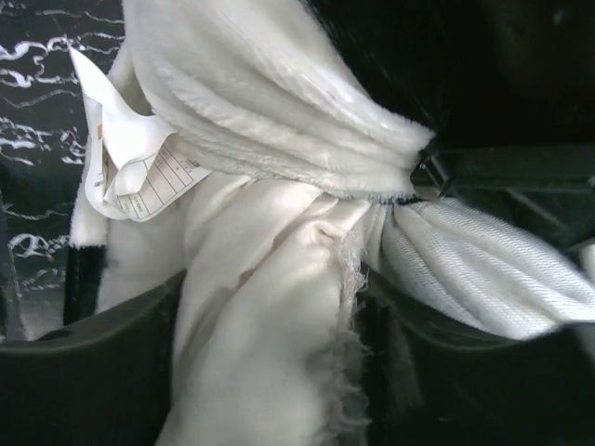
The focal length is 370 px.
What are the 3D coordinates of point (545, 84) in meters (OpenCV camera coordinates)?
(0.053, -0.030, 0.079)

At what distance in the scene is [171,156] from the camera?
14.7 cm

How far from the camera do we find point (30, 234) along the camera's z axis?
432 millimetres

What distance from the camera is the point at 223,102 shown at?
134mm

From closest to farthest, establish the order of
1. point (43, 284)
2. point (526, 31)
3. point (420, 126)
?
point (526, 31) → point (420, 126) → point (43, 284)

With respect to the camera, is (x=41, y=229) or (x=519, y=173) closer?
(x=519, y=173)

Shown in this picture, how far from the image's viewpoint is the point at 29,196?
440 mm

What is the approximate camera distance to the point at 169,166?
0.146m

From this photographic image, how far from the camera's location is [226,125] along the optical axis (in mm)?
135

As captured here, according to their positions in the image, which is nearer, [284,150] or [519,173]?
[519,173]

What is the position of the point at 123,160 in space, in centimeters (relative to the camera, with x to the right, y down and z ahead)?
(-6.9, -2.5, 14.4)

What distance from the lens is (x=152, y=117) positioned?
144mm

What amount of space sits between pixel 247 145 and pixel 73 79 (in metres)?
0.485

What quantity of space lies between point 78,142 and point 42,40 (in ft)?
0.493

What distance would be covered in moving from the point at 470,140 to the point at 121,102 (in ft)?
0.419

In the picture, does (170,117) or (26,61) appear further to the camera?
(26,61)

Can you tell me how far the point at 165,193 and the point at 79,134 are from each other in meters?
0.425

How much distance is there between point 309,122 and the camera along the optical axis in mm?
130

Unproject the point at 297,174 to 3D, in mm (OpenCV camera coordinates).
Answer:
(0, -19, 137)

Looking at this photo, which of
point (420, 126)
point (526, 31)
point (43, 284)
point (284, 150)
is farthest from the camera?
point (43, 284)

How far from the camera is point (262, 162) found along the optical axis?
0.452 ft

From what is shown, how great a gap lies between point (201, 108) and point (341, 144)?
53 millimetres

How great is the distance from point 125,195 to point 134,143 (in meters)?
0.021
